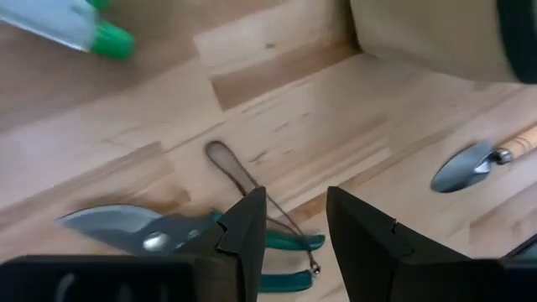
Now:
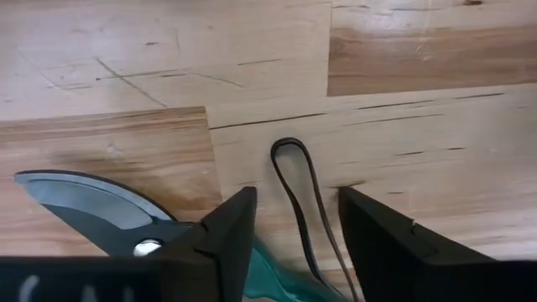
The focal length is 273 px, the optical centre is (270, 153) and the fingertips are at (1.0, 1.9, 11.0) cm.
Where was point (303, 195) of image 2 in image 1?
[237, 174]
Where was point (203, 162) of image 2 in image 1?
[168, 174]
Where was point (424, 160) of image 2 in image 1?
[293, 127]
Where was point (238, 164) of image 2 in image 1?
[190, 168]
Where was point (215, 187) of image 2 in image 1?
[181, 187]
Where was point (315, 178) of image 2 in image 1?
[237, 160]
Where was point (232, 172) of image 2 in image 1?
[189, 174]
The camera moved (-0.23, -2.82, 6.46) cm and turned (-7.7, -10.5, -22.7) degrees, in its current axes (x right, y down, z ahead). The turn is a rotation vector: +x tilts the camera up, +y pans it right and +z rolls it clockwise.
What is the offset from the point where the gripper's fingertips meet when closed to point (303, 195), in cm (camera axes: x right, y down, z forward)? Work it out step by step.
Same point in image 1: (237, 174)
Lens distortion: small
With the camera's turn undone = (237, 174) rotated by (7.7, 10.5, 22.7) degrees = (288, 134)
Shift in y = 134 - 195 = -61 px
Pixels from centre = 134 - 153 = -19 px
Depth = (focal length · move down - pixels from centre · move ahead) / shift = (273 · (-2.82) - (-19) · 6.46) / (-61) = (-769.86 - (-122.74)) / (-61) = -647.12 / (-61) = 10.6 cm
Right of the camera = (x - centre x) · depth / focal length = (303 - 270) · 10.6 / 273 = 1.3 cm
Down from the camera = (y - centre y) · depth / focal length = (195 - 153) · 10.6 / 273 = 1.6 cm
Offset = (right, down, depth) - fingertips = (1.3, 1.6, 10.6) - (1.0, 1.9, 11.0) = (0.3, -0.3, -0.4) cm
Is that point where the fingertips would close? yes
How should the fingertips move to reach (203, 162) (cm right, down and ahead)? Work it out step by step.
Same point in image 1: (168, 174)
Lens distortion: small
With the camera's turn undone = (168, 174) rotated by (7.7, 10.5, 22.7) degrees = (227, 108)
Shift in y = 108 - 162 = -54 px
Pixels from centre = 108 - 153 = -45 px
Depth = (focal length · move down - pixels from centre · move ahead) / shift = (273 · (-2.82) - (-45) · 6.46) / (-54) = (-769.86 - (-290.7)) / (-54) = -479.16 / (-54) = 8.9 cm
Right of the camera = (x - centre x) · depth / focal length = (203 - 270) · 8.9 / 273 = -2.2 cm
Down from the camera = (y - centre y) · depth / focal length = (162 - 153) · 8.9 / 273 = 0.3 cm
Offset = (right, down, depth) - fingertips = (-2.2, 0.3, 8.9) - (1.0, 1.9, 11.0) = (-3.2, -1.6, -2.1) cm
Is that point where the fingertips would close? no
